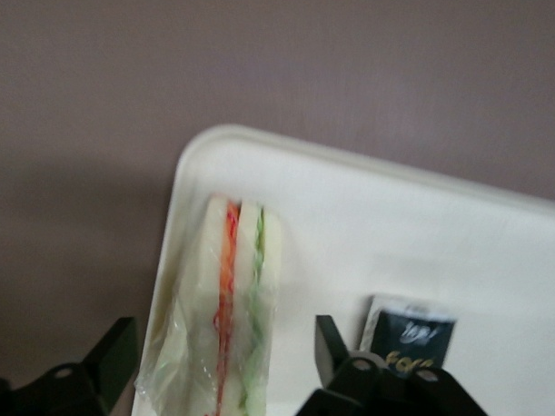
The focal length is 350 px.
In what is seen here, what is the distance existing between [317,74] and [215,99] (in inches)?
2.67

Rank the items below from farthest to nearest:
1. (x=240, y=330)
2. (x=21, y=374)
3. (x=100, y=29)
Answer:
(x=21, y=374) > (x=100, y=29) > (x=240, y=330)

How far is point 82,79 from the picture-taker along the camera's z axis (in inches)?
8.55

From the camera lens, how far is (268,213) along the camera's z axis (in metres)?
0.23

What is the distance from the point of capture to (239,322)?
18.3 cm

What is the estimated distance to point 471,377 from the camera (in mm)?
269

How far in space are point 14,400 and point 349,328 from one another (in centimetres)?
20.2

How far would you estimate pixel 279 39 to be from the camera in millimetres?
224

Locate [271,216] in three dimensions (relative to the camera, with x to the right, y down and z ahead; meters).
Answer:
(-0.004, 0.006, 0.234)

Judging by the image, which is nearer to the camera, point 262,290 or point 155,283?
point 262,290

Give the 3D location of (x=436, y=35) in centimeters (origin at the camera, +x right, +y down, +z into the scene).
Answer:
(10.5, -11.3, 23.2)

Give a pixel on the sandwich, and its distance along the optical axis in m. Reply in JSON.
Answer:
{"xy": [242, 263], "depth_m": 0.202}

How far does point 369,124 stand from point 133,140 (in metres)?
0.15

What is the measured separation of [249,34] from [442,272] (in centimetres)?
21.0

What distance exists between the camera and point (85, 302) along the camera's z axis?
0.770ft

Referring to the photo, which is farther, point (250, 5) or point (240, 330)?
point (250, 5)

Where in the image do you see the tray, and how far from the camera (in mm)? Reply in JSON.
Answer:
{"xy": [346, 218], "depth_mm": 242}

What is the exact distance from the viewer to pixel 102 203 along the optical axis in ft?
0.75

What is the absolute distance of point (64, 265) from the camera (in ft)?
0.76
